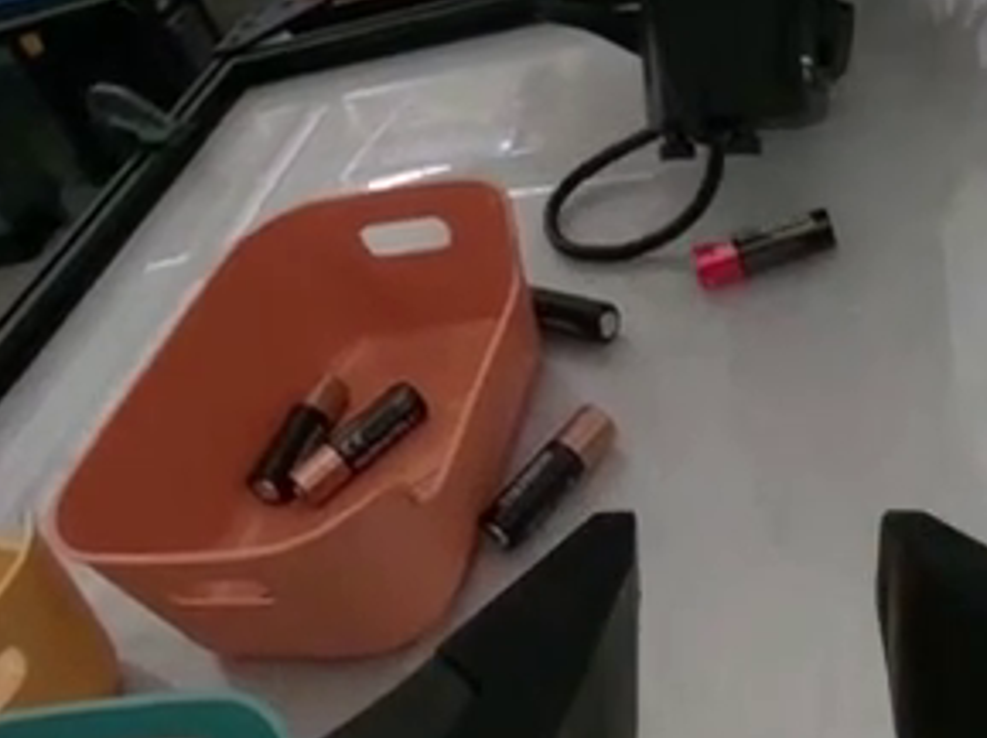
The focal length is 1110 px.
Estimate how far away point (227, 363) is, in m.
0.357
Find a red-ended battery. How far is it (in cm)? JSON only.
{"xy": [766, 251], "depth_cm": 38.1}
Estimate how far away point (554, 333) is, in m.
0.391
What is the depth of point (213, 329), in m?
0.353
